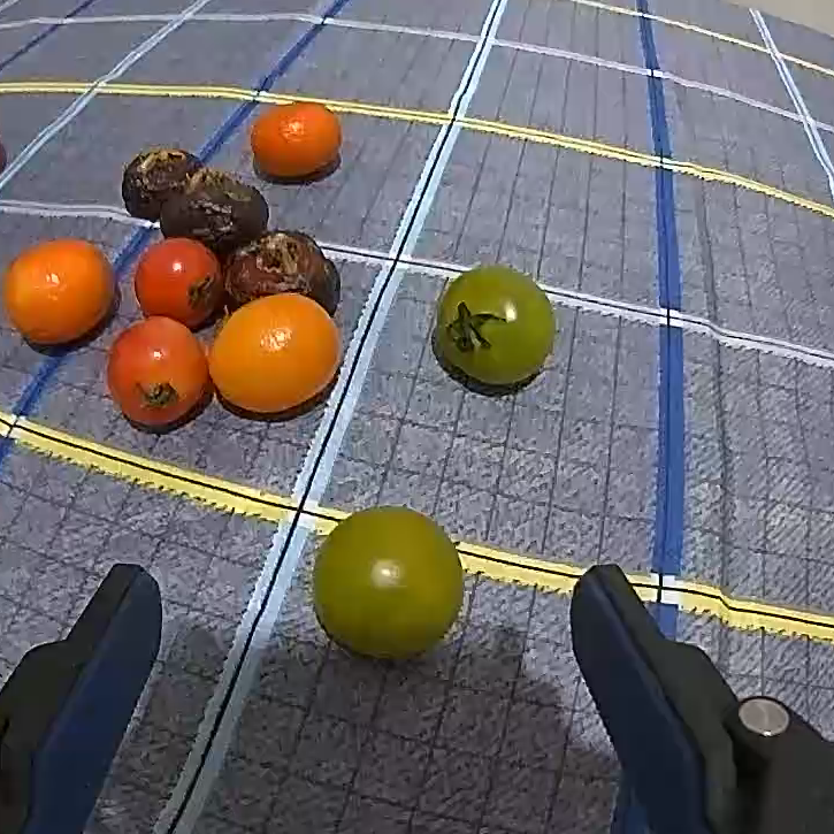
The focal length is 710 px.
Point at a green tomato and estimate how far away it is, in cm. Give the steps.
Location: (389, 583)
Edge pixels: (310, 583), (464, 583)
Size in the image = 464 - 310 = 154 px
Real size: about 3.6 cm
Distance from the camera = focal length * real size / size in the image = 710 * 3.6 / 154 = 16.6 cm
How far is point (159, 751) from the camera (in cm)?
15.6
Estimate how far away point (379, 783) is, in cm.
15.2
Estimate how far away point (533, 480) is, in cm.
20.4
